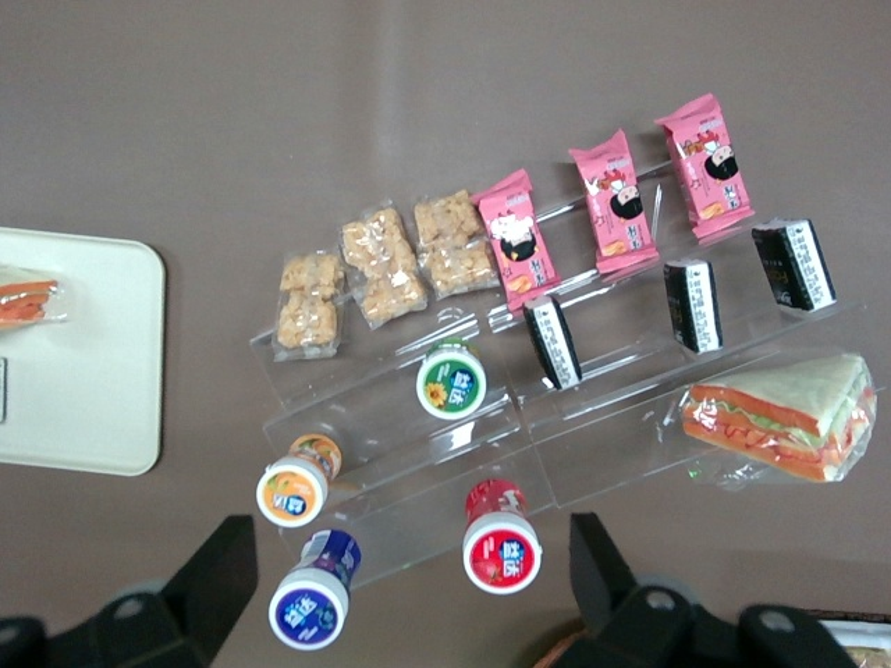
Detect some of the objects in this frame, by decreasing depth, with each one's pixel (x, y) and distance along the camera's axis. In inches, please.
- clear plastic tray: [401, 489]; 23.9 in
- white tray: [84, 391]; 23.9 in
- wrapped sandwich: [25, 294]; 22.2 in
- packaged beige snack: [311, 299]; 21.4 in
- packaged beige snack: [386, 284]; 21.2 in
- pink snack package: [507, 210]; 19.9 in
- pink snack package: [620, 224]; 19.8 in
- pink snack package: [702, 153]; 19.4 in
- white bottle green label: [450, 386]; 16.7 in
- white bottle blue label: [308, 617]; 15.0 in
- white bottle red label: [501, 549]; 14.7 in
- wrapped sandwich: [810, 419]; 13.2 in

